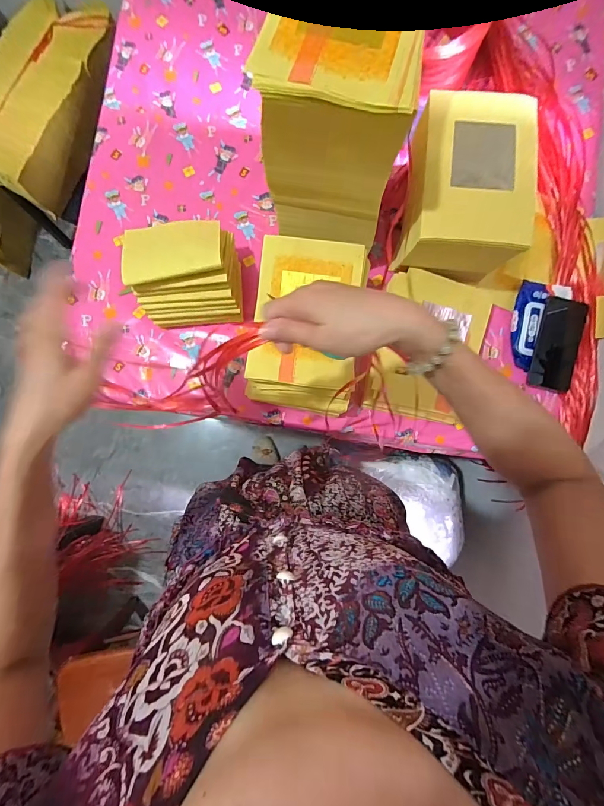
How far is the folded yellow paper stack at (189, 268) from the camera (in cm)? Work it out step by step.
Edges: (121, 276), (241, 276)
Actual span ≈ 20.6 cm
Span in pixels = 241 - 121 = 120 px
Focal length ≈ 360 px
Depth = focal length * actual span / span in pixels = 360 * 20.6 / 120 = 61.8 cm
